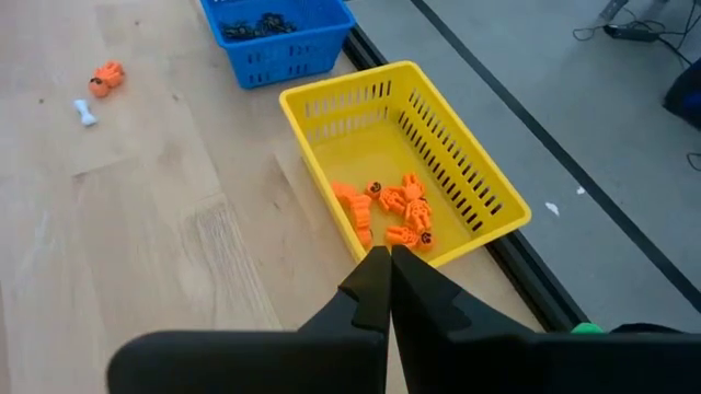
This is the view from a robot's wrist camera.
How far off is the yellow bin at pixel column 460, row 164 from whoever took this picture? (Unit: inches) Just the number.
10.4
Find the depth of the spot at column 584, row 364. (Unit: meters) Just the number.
0.035
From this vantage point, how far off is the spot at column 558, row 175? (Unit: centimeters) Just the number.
144.1
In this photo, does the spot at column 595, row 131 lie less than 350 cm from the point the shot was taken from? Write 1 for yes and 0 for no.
1
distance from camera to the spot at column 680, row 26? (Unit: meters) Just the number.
2.128
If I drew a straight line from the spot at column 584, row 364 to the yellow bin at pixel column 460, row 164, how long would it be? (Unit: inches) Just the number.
9.4
